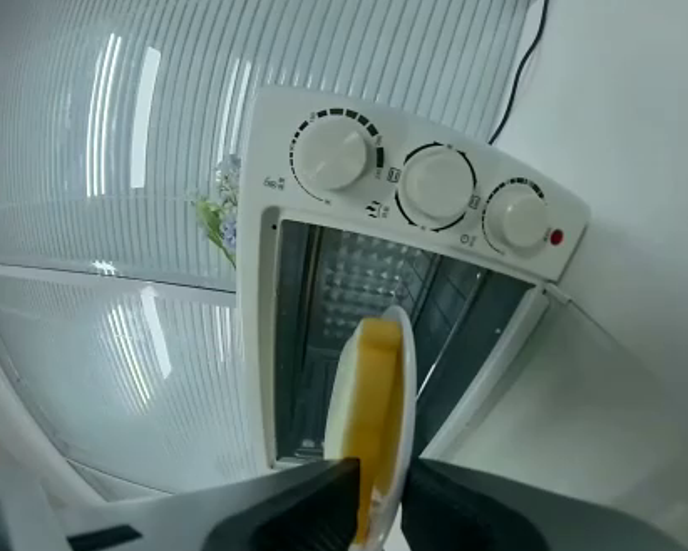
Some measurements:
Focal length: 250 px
the food @ 370,409 / the surface at 421,287 distance: 14 inches
closer one (the surface at 417,275, the food @ 370,409): The food @ 370,409
the surface at 415,315 z distance from camera: 18 inches
camera depth of the surface at 364,208: 6 inches
depth at the surface at 337,270: 17 inches
the surface at 421,287 distance to camera: 17 inches
distance camera to the surface at 384,153: 6 inches
depth to the surface at 181,151: 16 inches
